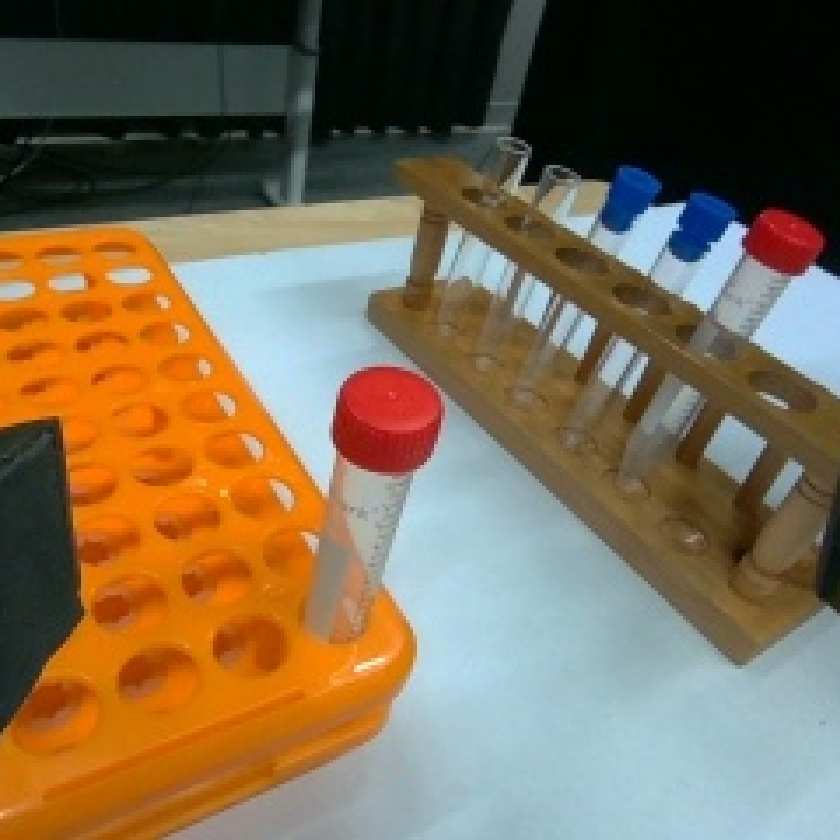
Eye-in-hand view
Question: If you set aside whichever of the red cap @ (386, 414) and the blue cap @ (635, 183) is farther from the camera, is the blue cap @ (635, 183) what remains?
Answer: no

Question: Scanning the picture right to left like Arabic text, which would you reach first, the blue cap @ (635, 183) or the red cap @ (386, 414)?
Answer: the blue cap

Question: With x increasing to the right across the image, is the x-coordinate of the blue cap @ (635, 183) less than that of the red cap @ (386, 414)?
Answer: no

Question: If this scene were split into depth-ordered layers for compositing, would the layer for the red cap @ (386, 414) sit above the layer for the blue cap @ (635, 183)?
Answer: yes

